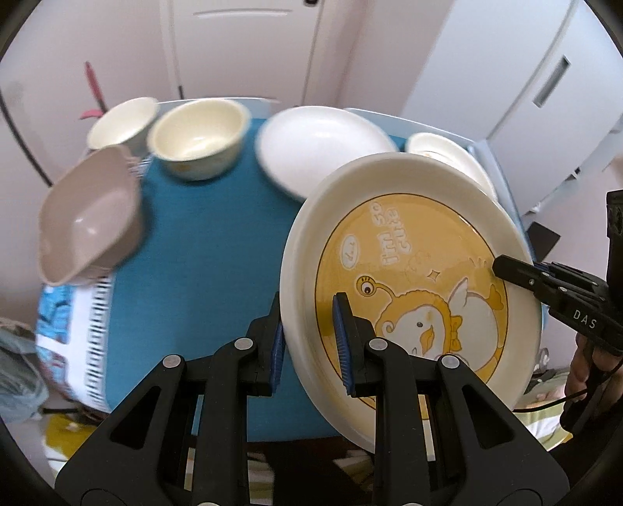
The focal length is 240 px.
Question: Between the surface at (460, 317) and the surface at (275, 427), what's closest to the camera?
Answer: The surface at (460, 317)

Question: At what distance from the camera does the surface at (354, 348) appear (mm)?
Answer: 77 mm

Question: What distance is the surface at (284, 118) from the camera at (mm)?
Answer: 291 mm

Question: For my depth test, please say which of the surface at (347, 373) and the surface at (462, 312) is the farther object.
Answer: The surface at (462, 312)

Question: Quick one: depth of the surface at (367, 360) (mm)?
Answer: 73 mm

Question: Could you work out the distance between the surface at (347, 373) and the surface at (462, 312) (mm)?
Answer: 123 mm

